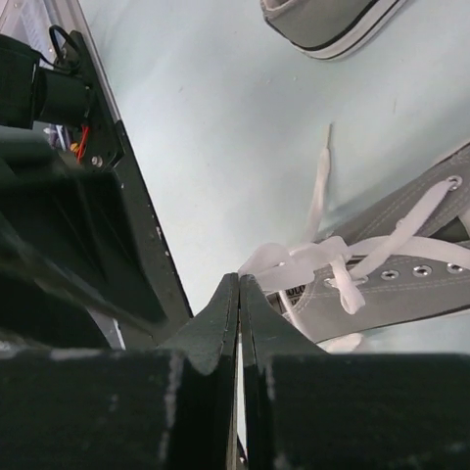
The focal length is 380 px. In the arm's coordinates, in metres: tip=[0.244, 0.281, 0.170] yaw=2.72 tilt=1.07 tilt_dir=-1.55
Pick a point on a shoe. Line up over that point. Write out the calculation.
Shoe: pixel (324, 28)
Going straight down, the gripper lands at: (276, 276)
Offset right in the image ≈ -0.013 m (as if seen from straight overhead; perspective puts the point's pixel right of the landing spot)
Offset up in the image ≈ 0.154 m
Image right, in the arm's axes = (cos(yaw), sin(yaw)) = (cos(2.72), sin(2.72)) = (-0.912, 0.409)
Image up, in the arm's axes = (-sin(yaw), cos(yaw)) = (-0.409, -0.912)
Move = offset right * image right + offset up * image up = -0.013 * (-0.912, 0.409) + 0.154 * (-0.409, -0.912) = (-0.051, -0.146) m
Target = tip + move = (0.244, 0.281) + (-0.051, -0.146) = (0.193, 0.135) m
Distance to move = sqrt((-0.051)^2 + (-0.146)^2) = 0.155 m
Lined up to begin with (within 0.02 m)? 0.155 >= 0.02, so no
